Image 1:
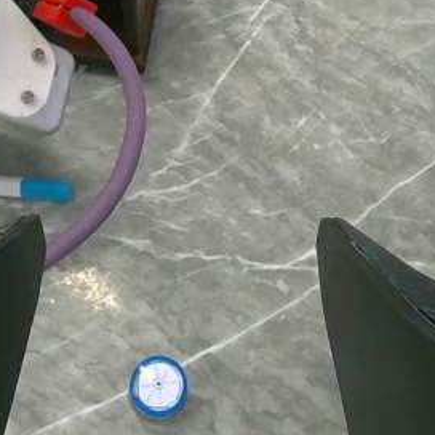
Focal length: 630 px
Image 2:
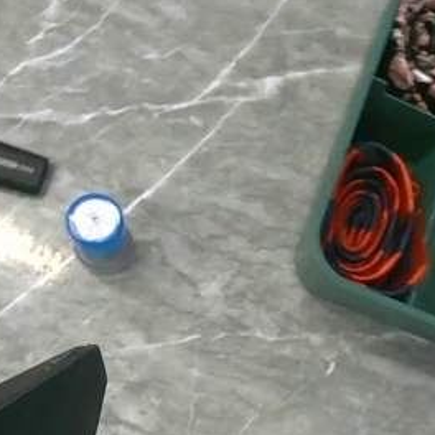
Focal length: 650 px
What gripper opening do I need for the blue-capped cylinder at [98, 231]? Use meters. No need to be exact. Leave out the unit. 0.03
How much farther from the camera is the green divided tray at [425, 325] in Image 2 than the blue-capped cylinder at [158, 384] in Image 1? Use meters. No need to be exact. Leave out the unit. 0.05
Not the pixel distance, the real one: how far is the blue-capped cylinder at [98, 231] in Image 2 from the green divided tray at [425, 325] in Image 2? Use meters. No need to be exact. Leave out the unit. 0.18
